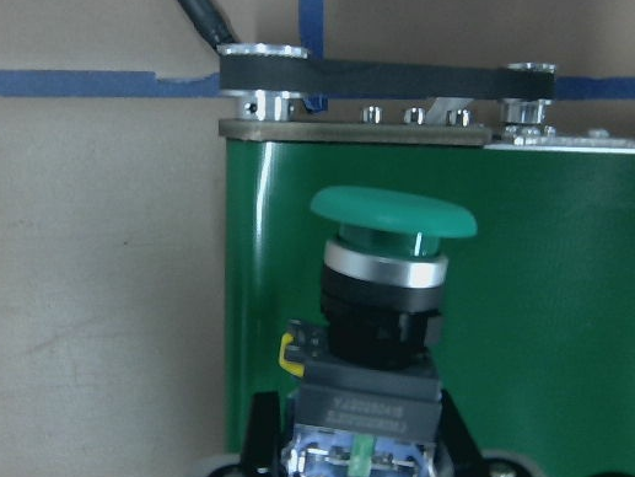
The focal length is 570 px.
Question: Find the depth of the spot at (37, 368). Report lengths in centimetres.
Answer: approximately 24.2 centimetres

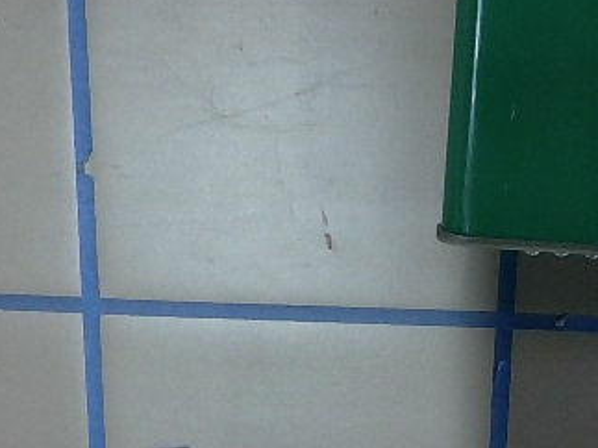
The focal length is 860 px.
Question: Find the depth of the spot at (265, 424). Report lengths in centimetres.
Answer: approximately 52.9 centimetres

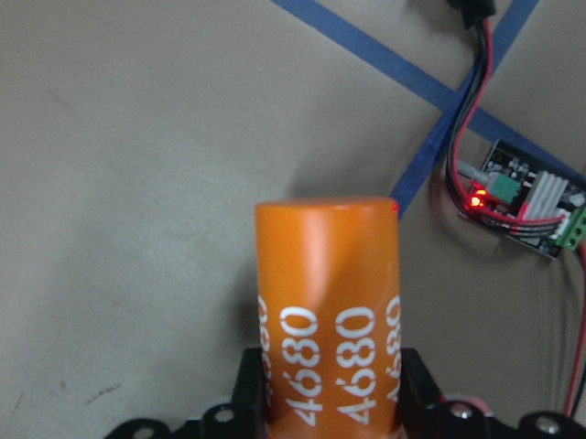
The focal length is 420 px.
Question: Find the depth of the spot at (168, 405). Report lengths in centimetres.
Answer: approximately 19.2 centimetres

